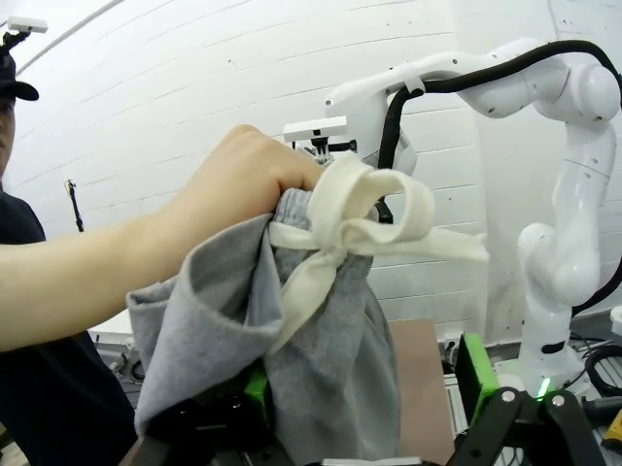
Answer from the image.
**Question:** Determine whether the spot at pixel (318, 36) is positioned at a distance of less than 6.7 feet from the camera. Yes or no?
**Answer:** yes

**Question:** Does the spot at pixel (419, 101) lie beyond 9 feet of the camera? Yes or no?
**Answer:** no

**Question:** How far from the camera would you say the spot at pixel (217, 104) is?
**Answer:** About 5.5 feet from the camera.

